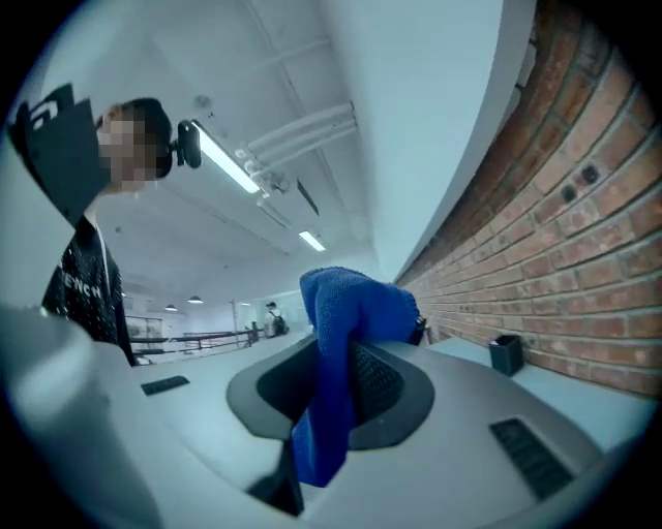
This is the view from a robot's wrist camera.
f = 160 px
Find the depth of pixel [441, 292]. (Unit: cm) 103.5 centimetres
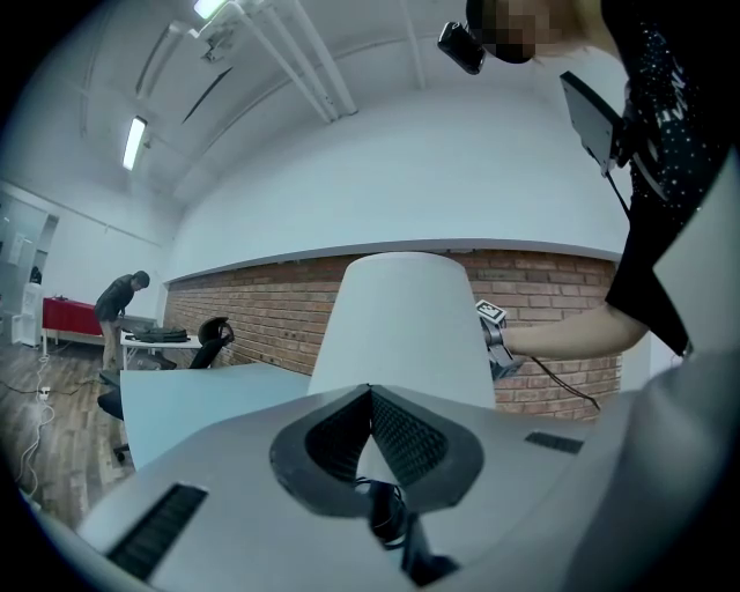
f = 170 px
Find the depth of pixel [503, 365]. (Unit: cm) 25.9 centimetres
